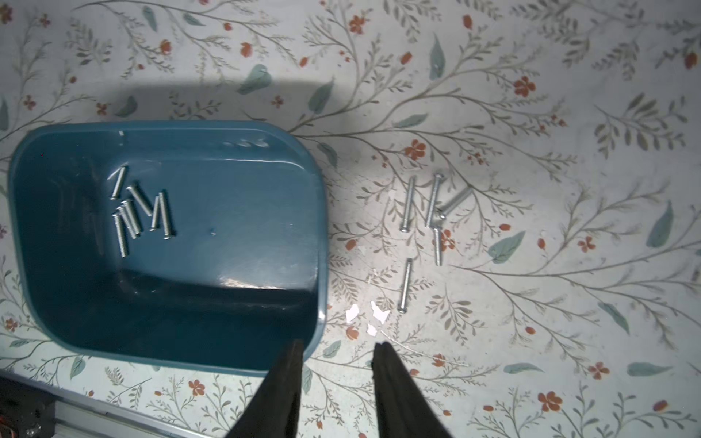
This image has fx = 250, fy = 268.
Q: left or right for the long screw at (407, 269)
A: right
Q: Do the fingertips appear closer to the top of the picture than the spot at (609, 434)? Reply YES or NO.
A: YES
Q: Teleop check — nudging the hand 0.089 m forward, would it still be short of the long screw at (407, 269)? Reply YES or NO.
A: YES
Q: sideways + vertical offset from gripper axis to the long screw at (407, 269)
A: 0.057 m right, 0.049 m down
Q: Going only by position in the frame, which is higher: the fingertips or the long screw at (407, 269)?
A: the long screw at (407, 269)
